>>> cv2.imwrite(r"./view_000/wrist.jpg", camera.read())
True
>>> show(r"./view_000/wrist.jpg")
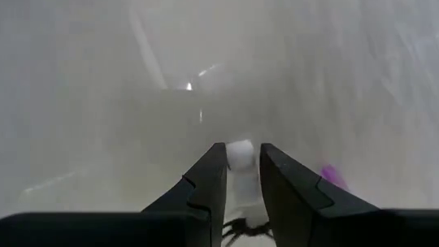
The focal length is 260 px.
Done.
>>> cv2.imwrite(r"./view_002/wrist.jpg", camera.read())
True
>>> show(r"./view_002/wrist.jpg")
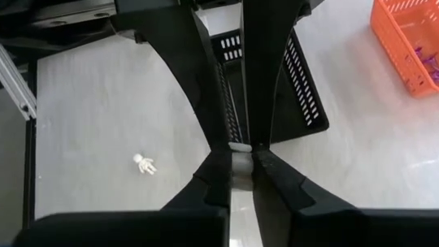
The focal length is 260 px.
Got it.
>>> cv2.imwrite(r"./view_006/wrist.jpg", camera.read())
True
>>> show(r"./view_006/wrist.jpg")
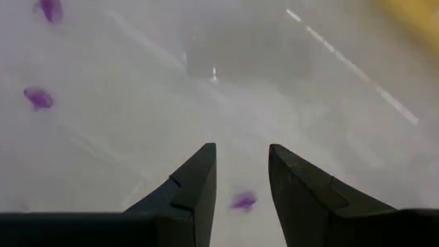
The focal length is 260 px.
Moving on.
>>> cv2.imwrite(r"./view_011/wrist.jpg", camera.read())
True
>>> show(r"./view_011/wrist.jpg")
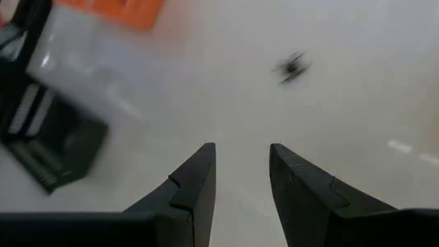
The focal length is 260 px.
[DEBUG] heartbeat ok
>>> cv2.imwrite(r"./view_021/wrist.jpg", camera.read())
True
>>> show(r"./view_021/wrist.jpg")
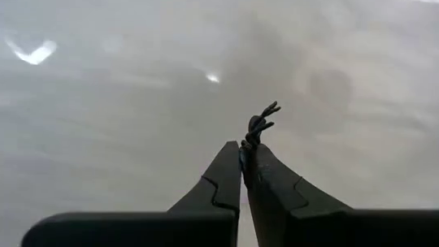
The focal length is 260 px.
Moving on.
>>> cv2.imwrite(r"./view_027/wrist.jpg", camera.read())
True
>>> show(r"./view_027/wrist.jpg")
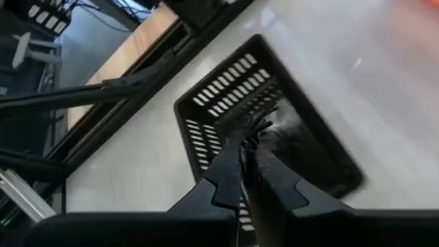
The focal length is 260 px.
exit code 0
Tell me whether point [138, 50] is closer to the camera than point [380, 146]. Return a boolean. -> false
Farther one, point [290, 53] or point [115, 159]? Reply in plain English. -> Between point [290, 53] and point [115, 159], the object deeper in the scene is point [115, 159].
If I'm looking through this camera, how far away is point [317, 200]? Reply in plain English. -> Measured from the camera, point [317, 200] is 2.5 inches away.
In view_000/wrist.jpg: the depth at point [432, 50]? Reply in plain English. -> The camera depth at point [432, 50] is 4.0 inches.
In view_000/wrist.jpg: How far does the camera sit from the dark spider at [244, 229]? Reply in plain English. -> The dark spider at [244, 229] has a depth from the camera of 5.0 inches.
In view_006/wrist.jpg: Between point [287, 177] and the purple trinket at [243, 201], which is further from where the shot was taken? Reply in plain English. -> For the purple trinket at [243, 201] versus point [287, 177], the deeper object is the purple trinket at [243, 201].
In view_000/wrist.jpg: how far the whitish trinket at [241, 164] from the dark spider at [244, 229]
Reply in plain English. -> From the whitish trinket at [241, 164] to the dark spider at [244, 229] it is 1.3 inches.
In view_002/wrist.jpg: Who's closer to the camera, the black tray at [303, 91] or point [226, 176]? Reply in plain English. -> Looking at the black tray at [303, 91] and point [226, 176], what sits nearer the lens is point [226, 176].
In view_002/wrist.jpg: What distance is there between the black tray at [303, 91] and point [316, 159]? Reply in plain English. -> As the crow flies, the black tray at [303, 91] to point [316, 159] is 3.4 inches.
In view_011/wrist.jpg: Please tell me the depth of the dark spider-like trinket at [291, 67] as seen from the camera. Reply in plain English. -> The estimated depth of the dark spider-like trinket at [291, 67] from the camera is 10.6 inches.
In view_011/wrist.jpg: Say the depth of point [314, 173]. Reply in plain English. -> Along the camera's viewing axis, point [314, 173] is 3.1 inches out.
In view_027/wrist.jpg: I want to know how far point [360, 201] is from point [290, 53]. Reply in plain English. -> A straight line from point [360, 201] to point [290, 53] would be 6.2 inches long.
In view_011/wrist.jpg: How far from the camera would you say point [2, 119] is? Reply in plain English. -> The distance between the lens and point [2, 119] is 18.7 inches.
